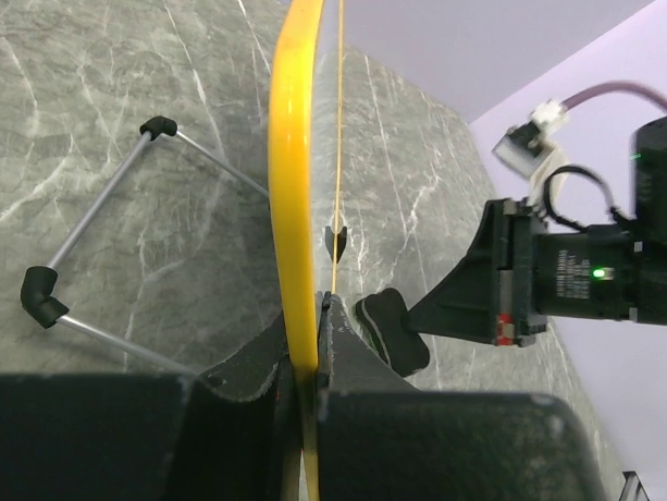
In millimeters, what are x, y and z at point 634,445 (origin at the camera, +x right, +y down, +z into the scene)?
(505, 327, 706)

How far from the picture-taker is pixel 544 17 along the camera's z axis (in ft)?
2.193

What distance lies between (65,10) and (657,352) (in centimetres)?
87.7

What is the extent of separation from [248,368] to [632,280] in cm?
25.7

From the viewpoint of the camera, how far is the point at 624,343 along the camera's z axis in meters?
0.717

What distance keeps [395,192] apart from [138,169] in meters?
0.311

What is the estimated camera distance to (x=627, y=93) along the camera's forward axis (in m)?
0.722

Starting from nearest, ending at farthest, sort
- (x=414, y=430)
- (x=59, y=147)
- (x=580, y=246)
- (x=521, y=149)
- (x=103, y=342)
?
(x=414, y=430), (x=103, y=342), (x=59, y=147), (x=580, y=246), (x=521, y=149)

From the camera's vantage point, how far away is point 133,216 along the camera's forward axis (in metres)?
0.249

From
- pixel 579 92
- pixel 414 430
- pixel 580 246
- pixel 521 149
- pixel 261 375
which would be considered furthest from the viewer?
pixel 579 92

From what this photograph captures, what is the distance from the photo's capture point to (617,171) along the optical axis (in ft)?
2.396

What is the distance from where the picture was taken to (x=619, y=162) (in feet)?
2.389

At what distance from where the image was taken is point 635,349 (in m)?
0.706

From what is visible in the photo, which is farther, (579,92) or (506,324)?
(579,92)

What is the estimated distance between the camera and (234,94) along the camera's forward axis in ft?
1.201

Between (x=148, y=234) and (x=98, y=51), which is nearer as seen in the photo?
(x=148, y=234)

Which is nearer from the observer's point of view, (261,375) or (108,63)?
(261,375)

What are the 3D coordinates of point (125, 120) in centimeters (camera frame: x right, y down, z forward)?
(-13.4, -8.4, 27.3)

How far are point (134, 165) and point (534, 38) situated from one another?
0.711m

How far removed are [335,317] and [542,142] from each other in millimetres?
251

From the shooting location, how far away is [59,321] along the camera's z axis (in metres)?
0.194

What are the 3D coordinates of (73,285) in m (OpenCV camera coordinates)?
(-0.129, 0.018, 0.209)

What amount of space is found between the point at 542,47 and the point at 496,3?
7.15 inches
